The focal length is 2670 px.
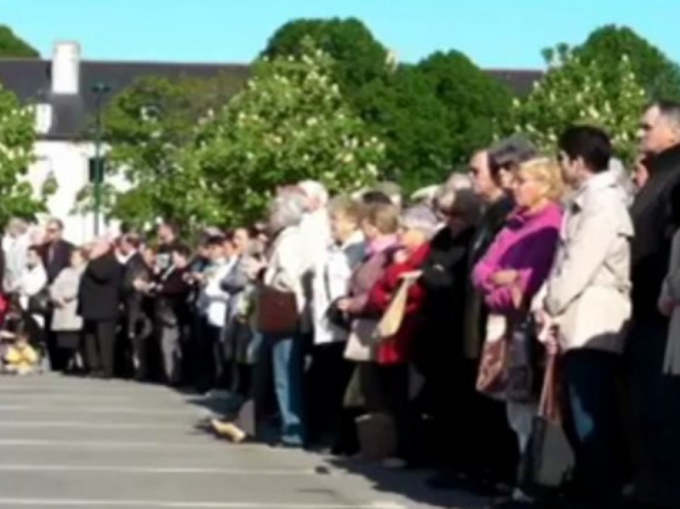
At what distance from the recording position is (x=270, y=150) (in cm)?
7325

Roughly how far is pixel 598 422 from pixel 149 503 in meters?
2.87

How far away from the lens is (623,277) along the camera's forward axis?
12.8 m

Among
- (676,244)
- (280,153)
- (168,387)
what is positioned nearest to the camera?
(676,244)

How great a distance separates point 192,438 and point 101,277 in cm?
1115

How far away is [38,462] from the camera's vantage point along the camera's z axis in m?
17.3

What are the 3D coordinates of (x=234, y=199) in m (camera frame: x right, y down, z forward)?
(-3.00, -1.55, 75.69)

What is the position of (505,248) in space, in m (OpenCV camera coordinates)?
(0.86, -0.03, 13.85)

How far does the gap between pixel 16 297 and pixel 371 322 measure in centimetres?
1701

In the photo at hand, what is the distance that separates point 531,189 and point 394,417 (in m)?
3.60

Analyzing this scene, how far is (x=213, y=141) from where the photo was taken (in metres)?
77.0

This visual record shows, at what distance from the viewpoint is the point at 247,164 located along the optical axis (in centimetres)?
7437

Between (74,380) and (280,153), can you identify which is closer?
(74,380)

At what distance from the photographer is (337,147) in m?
72.2

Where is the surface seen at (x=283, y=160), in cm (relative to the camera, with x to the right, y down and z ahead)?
(-156, -259, 7319)

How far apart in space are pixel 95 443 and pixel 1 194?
2319 inches

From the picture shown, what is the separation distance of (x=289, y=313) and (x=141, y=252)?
1308cm

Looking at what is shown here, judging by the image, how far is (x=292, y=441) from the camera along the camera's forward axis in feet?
63.3

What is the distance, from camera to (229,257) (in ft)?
88.5

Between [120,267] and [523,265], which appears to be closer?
[523,265]

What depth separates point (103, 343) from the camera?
103 ft

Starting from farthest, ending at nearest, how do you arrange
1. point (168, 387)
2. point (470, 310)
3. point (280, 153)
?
point (280, 153) → point (168, 387) → point (470, 310)

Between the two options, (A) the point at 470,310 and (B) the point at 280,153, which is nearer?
(A) the point at 470,310
